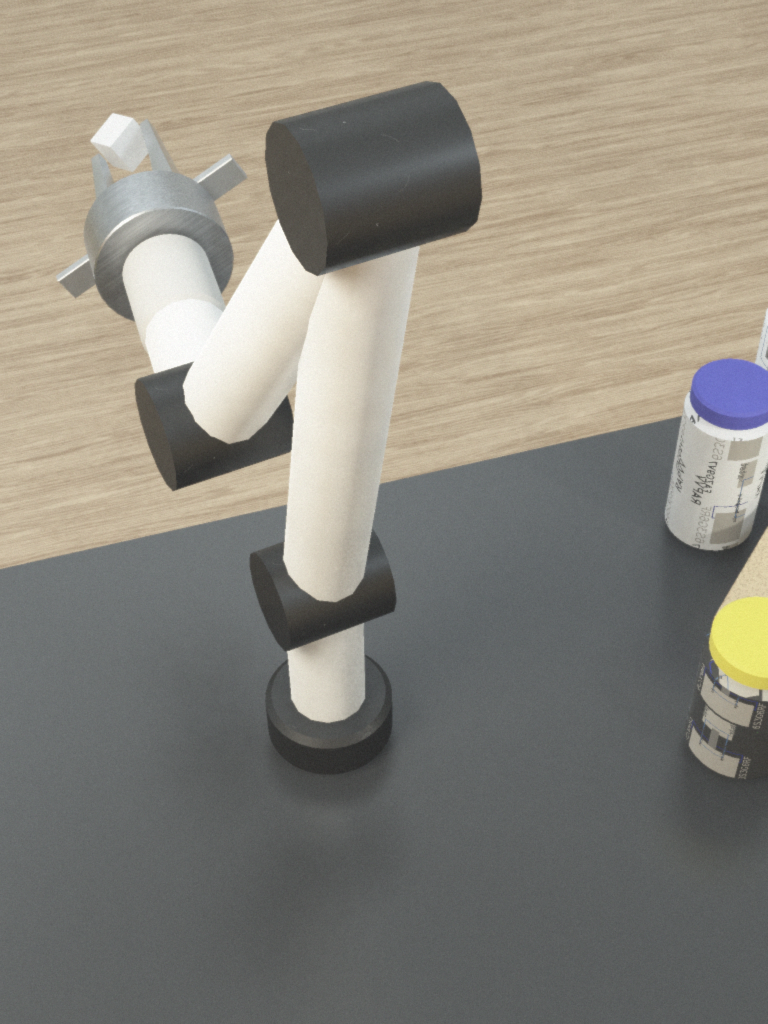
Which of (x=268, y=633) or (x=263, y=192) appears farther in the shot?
(x=263, y=192)

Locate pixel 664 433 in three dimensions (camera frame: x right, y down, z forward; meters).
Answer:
(0.206, -0.058, 1.140)

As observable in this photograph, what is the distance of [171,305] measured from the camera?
2.664 ft

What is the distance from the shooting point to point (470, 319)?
7.653ft

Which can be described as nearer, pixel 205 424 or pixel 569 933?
pixel 205 424

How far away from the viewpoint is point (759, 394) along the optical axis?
0.978 metres

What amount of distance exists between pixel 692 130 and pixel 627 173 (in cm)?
17.8

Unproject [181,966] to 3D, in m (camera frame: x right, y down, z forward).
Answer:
(-0.111, 0.250, 0.853)

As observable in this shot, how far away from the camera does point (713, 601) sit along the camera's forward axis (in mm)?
1030

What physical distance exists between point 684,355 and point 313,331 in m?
1.697

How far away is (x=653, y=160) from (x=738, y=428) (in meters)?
1.743

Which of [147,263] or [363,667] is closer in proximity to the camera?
[147,263]

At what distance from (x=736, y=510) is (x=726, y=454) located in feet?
0.180

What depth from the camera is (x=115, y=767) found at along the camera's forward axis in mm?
943

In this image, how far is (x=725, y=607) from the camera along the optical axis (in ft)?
2.928

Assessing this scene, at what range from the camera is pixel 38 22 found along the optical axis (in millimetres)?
2946

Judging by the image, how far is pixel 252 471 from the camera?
2.115 meters

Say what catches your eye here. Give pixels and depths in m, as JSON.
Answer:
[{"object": "jar", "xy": [720, 455], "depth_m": 0.989}]
